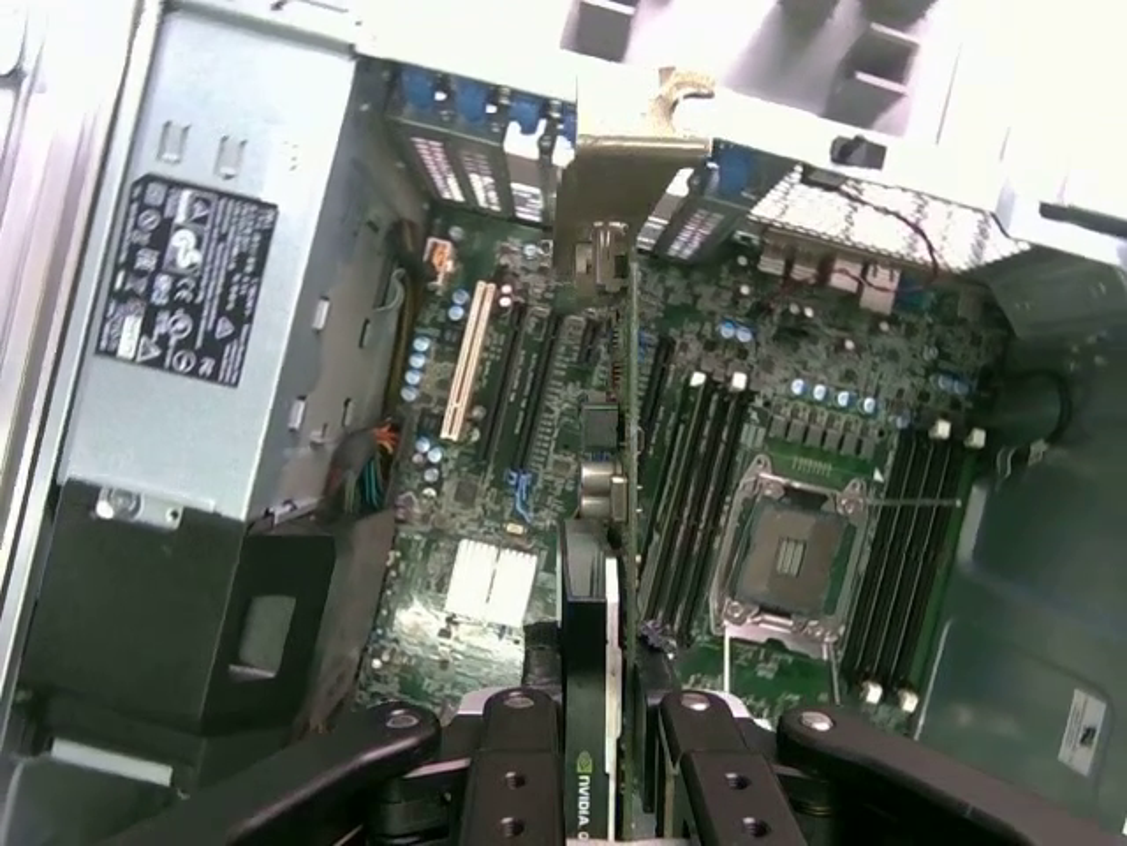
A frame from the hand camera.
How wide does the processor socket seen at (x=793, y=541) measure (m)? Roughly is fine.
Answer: 0.08
